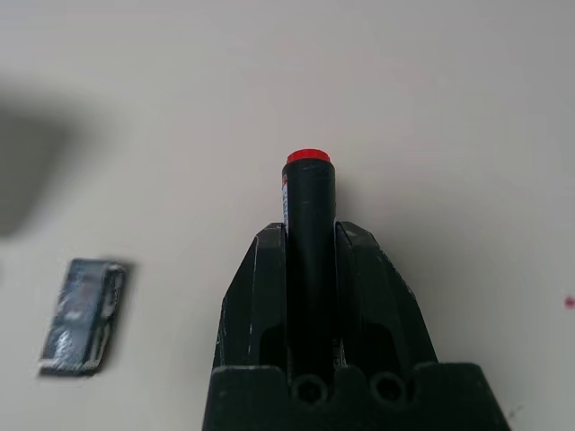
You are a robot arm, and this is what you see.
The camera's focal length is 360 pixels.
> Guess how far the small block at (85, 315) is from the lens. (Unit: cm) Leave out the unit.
13.1
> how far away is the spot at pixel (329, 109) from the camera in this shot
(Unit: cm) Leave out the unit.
18.3
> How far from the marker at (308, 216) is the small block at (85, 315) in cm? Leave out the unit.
9.1
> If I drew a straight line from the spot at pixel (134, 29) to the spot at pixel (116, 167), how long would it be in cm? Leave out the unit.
8.7
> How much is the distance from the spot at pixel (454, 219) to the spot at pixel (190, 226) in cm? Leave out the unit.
12.3
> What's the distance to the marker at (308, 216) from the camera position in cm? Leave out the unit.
11.6
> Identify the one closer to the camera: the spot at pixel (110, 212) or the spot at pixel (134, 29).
spot at pixel (110, 212)
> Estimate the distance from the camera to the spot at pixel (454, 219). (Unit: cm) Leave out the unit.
16.5
